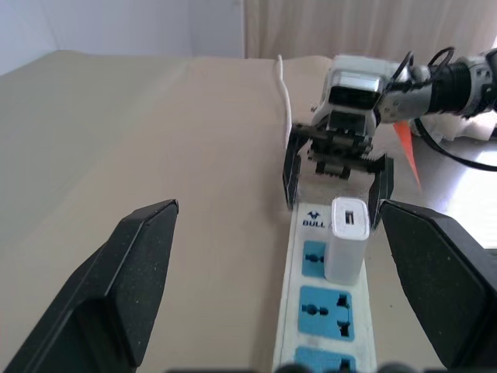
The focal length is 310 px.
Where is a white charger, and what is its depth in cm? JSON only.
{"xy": [347, 249], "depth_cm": 19.3}
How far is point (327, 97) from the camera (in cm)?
27.2
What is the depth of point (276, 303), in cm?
23.0
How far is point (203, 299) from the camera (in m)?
0.232
